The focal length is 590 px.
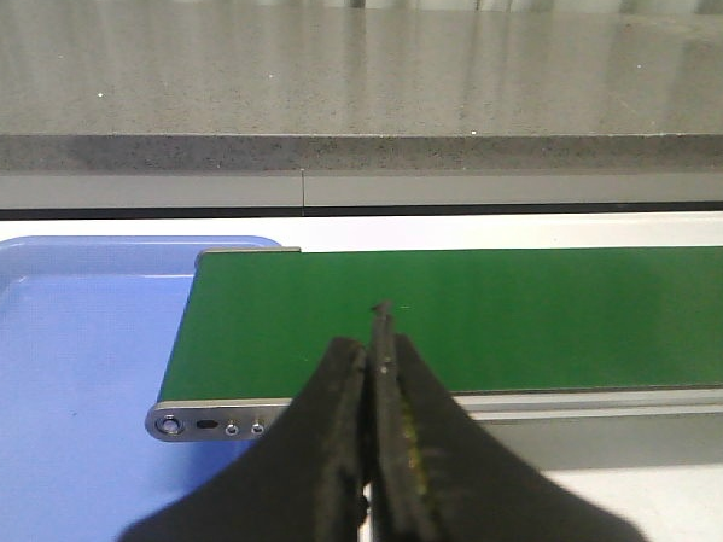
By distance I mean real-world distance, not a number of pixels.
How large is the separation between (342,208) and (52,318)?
29.3 cm

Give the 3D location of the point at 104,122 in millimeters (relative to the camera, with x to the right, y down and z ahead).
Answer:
(-256, -148, 590)

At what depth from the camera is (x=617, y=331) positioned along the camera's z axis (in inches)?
15.28

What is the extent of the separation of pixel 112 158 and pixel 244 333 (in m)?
0.303

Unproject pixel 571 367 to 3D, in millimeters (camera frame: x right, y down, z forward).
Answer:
(127, 58, 361)

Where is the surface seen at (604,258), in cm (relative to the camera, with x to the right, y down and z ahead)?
(18.8, -1.0, 45.9)

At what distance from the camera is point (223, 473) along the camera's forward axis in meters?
0.072

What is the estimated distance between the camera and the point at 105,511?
347mm

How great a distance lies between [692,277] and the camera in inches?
17.24

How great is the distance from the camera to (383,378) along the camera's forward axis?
100mm

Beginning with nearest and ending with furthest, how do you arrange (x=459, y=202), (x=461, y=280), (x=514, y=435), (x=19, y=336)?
(x=514, y=435) → (x=461, y=280) → (x=19, y=336) → (x=459, y=202)

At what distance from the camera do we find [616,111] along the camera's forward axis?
653 mm

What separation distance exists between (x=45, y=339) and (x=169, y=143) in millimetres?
218

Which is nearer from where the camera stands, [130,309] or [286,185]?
[130,309]

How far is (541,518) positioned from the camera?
6.2 centimetres

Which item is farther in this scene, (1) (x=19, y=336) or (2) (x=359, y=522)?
(1) (x=19, y=336)

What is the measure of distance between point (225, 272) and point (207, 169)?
200 mm

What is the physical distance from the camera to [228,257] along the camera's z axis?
1.477ft

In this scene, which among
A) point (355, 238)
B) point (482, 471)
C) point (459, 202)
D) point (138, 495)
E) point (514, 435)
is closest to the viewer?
point (482, 471)

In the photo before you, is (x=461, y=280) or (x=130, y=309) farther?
(x=130, y=309)

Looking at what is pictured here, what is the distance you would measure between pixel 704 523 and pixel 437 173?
37.9 centimetres

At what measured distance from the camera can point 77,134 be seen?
566 millimetres

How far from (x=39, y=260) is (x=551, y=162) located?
497 mm
